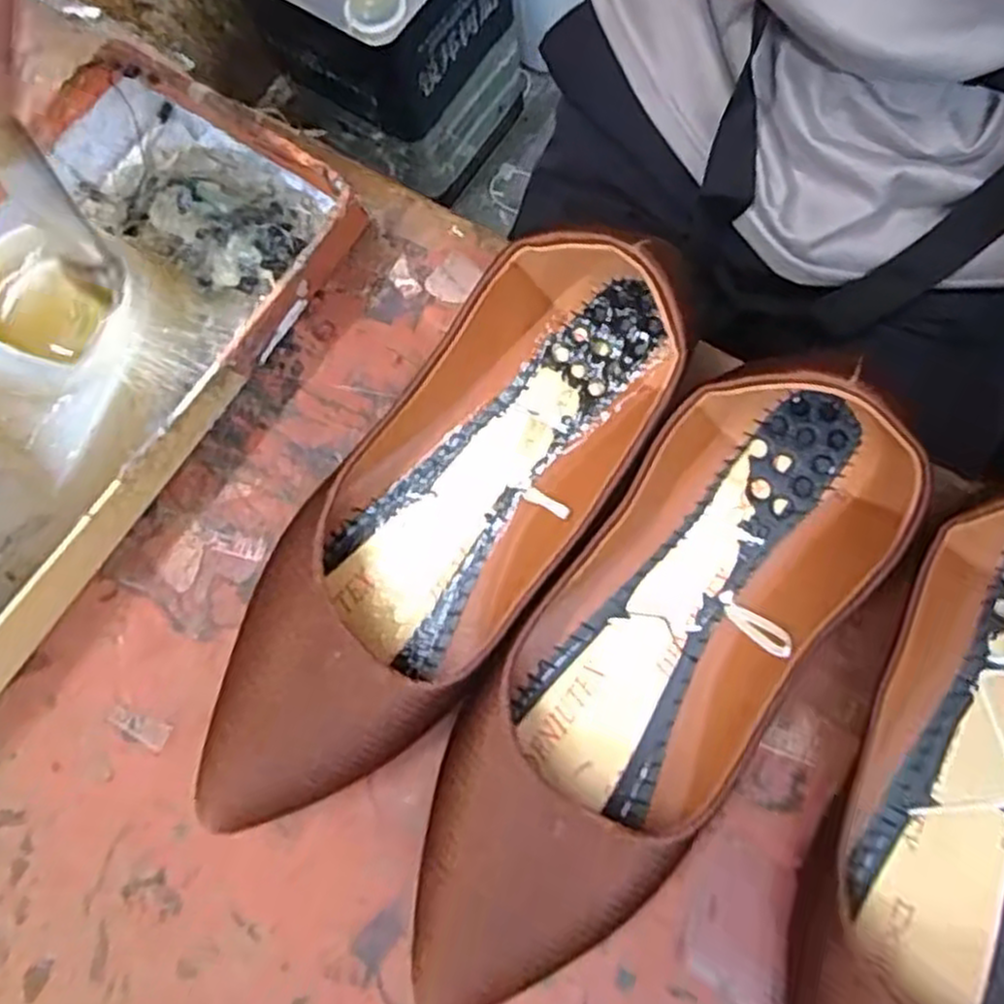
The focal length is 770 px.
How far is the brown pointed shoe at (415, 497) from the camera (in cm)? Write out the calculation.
Opposite edges: (653, 243), (210, 830)
Physical size parallel to the image plane ≈ 26.2 cm
Size in pixels = √((653 - 210)² + (830 - 243)²) = 735 px
Depth = focal length × physical size / size in pixels = 770 × 26.2 / 735 = 27.4 cm
